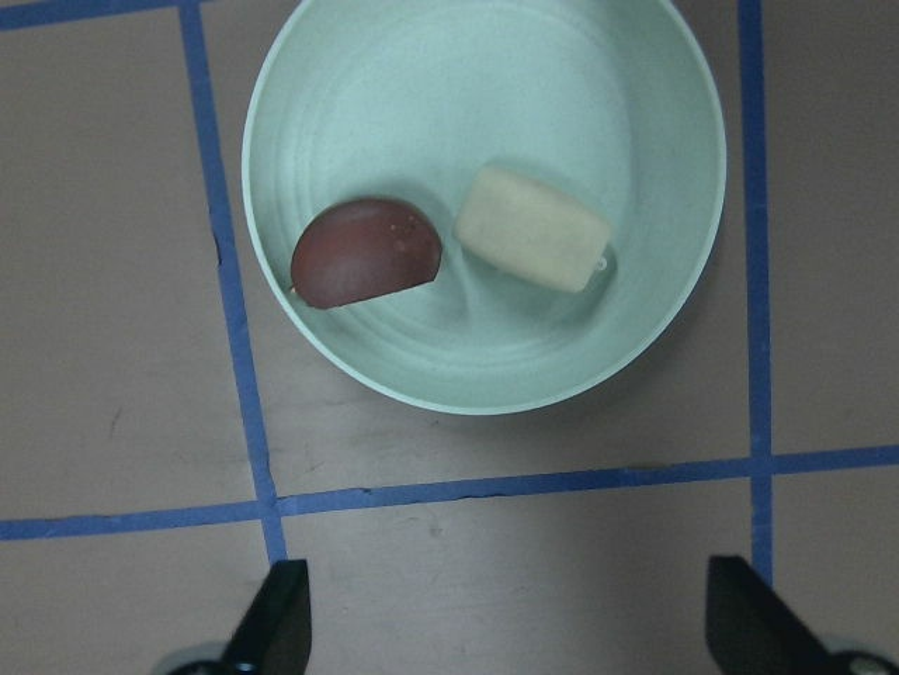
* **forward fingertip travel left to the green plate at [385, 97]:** 14 centimeters.
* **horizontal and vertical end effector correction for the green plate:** Left by 4 centimeters, then up by 15 centimeters.
